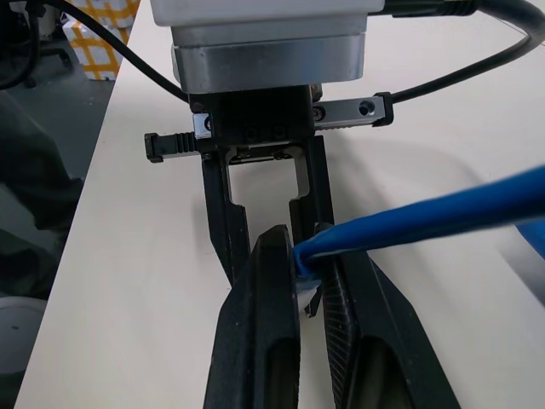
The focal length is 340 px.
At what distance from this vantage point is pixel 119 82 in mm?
310

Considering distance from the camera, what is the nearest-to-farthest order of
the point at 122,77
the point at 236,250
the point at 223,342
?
1. the point at 223,342
2. the point at 236,250
3. the point at 122,77

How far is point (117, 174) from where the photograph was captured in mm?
226

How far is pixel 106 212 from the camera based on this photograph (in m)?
0.203

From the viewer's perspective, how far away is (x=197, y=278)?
16.9 cm

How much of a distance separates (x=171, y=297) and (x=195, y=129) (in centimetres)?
8.5

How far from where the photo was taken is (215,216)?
0.127 metres

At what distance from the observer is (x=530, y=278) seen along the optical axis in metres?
0.158

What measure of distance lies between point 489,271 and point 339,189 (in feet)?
0.285

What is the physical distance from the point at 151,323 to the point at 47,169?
0.803 metres

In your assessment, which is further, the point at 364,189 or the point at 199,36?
the point at 364,189

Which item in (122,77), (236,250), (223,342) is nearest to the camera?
(223,342)

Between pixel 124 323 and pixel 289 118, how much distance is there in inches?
4.71

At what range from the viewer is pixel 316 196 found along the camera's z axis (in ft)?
0.427

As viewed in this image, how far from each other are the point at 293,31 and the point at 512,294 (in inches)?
6.07

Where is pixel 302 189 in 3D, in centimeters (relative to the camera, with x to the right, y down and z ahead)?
(1.4, -0.7, 14.0)

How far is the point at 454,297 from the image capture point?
154 millimetres

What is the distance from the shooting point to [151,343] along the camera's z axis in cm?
14.9

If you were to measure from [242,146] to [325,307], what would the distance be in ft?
0.231

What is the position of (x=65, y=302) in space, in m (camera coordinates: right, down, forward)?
(-0.101, 0.048, 0.165)

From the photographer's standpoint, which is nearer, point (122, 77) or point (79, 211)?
point (79, 211)

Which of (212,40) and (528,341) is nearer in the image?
(212,40)

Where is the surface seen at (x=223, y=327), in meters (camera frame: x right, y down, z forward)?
(-0.009, 0.023, 0.064)
